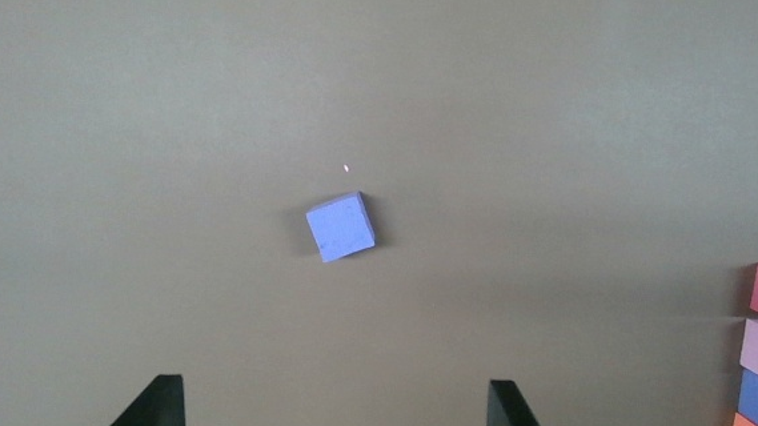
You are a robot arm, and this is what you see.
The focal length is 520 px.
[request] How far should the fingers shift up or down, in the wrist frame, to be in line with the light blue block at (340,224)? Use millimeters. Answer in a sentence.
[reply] You need 11 mm up.
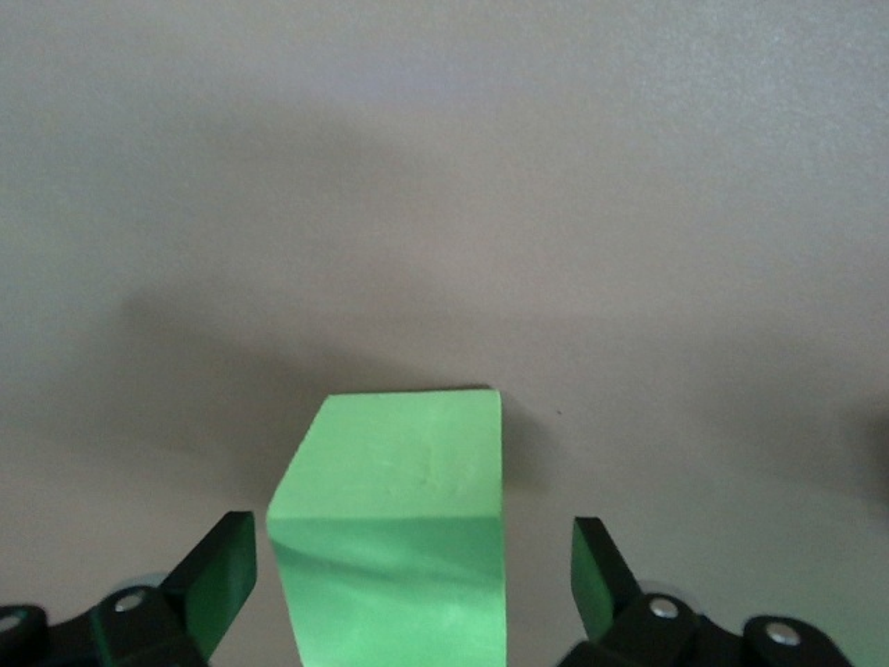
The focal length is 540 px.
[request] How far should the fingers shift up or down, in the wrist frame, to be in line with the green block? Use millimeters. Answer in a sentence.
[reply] You need 26 mm up.
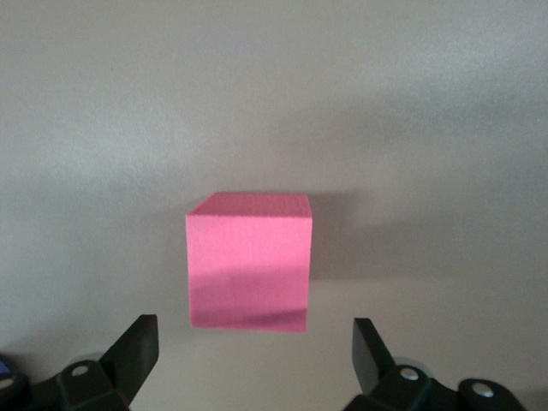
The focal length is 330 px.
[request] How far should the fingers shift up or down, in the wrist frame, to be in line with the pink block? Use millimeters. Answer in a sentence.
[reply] You need 49 mm up.
